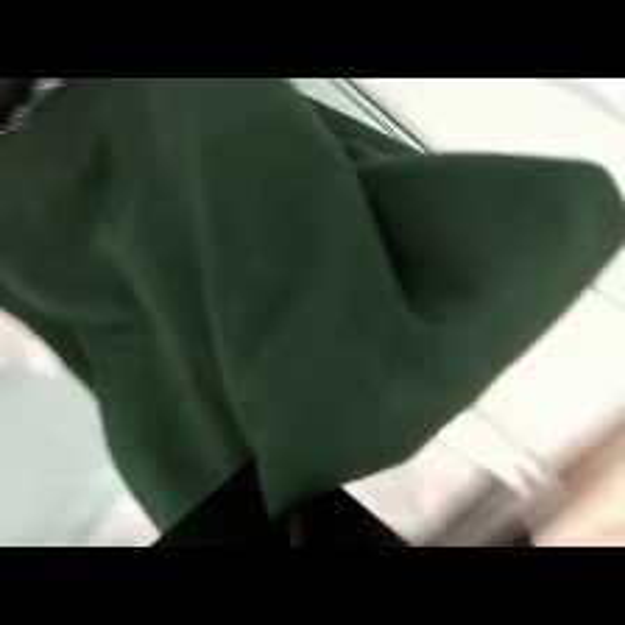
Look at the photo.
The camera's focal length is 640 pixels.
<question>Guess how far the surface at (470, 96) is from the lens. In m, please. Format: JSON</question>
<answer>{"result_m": 0.35}</answer>
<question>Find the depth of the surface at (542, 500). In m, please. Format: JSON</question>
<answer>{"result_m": 0.46}</answer>
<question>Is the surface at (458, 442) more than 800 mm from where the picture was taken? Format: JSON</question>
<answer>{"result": false}</answer>
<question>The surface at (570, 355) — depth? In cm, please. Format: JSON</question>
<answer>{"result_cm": 41}</answer>
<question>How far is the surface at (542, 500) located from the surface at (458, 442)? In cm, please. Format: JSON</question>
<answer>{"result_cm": 8}</answer>
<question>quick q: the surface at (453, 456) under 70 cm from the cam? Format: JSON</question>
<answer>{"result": true}</answer>
